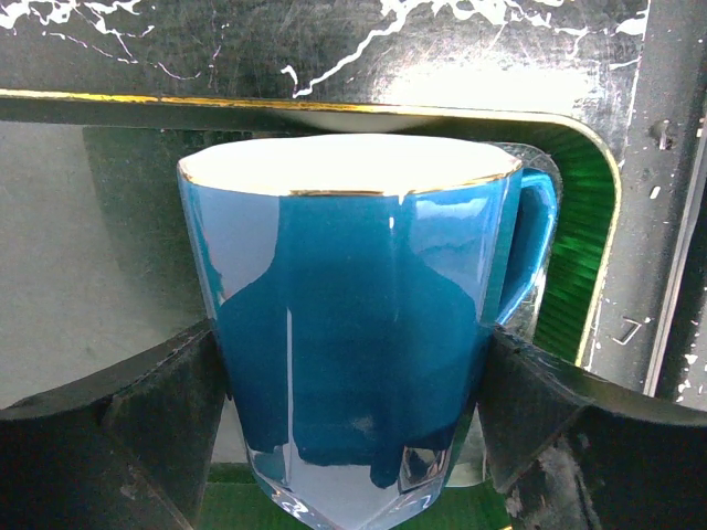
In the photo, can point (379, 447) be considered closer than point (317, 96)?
Yes

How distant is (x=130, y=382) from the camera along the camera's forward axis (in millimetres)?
85

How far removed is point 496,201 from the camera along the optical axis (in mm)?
87

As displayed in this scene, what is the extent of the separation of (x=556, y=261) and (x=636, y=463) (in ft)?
0.397

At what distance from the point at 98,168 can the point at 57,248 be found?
37 mm

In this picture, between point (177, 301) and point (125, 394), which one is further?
point (177, 301)

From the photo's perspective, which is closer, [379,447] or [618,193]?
[379,447]

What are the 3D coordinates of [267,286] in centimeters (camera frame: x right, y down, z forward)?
(-1.7, 0.3, 8.4)

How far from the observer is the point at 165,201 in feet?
0.520

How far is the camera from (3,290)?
169 millimetres

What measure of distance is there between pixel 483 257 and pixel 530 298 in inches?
3.78

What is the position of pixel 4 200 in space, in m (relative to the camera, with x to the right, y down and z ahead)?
(-0.129, -0.025, 0.157)

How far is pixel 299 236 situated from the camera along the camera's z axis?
77 millimetres

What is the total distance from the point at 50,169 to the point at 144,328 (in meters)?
0.068

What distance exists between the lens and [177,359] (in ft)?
0.337

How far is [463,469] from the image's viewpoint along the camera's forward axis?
207 mm

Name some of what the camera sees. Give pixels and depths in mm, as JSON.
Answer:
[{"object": "blue cup", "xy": [354, 299], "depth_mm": 83}]

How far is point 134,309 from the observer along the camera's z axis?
0.173 meters
